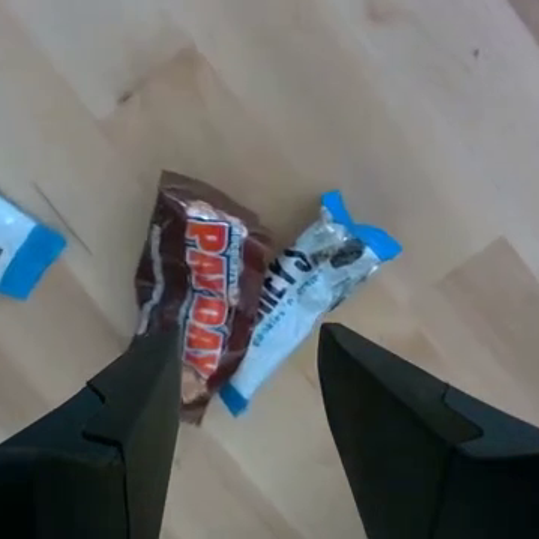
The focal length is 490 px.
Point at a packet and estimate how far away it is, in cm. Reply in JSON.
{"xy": [204, 260], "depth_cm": 15.8}
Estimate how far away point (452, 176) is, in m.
0.170
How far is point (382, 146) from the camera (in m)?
0.171
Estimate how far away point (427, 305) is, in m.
0.180
